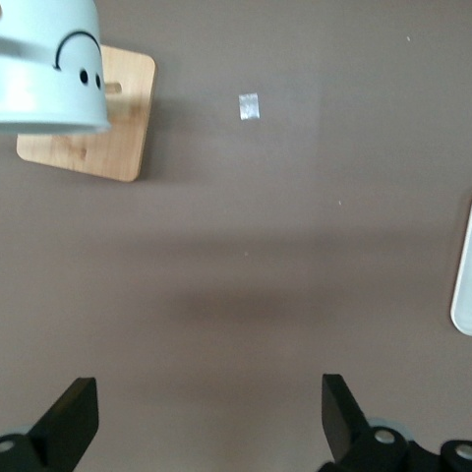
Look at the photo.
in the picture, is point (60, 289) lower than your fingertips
No.
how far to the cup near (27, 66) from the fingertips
7.9 in from the fingertips.
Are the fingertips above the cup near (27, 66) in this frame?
No.
